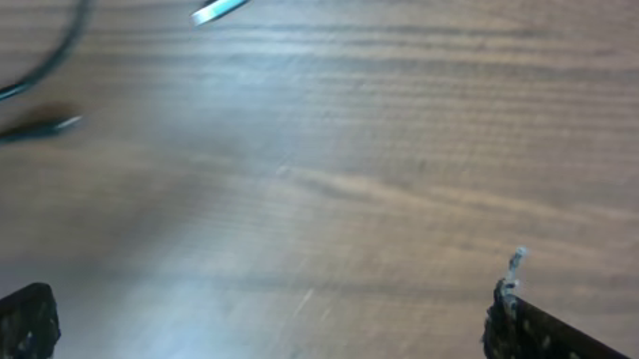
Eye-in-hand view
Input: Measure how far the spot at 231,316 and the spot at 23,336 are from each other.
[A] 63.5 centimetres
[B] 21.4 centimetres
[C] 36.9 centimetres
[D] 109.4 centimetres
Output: [B] 21.4 centimetres
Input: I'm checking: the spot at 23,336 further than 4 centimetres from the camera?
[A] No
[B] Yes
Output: [B] Yes
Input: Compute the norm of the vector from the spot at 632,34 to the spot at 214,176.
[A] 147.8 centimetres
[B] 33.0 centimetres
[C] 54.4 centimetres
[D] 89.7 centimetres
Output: [B] 33.0 centimetres
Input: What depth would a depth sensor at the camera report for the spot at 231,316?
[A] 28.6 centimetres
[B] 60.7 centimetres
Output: [A] 28.6 centimetres
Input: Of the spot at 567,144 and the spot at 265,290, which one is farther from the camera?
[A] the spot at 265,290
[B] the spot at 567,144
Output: [B] the spot at 567,144
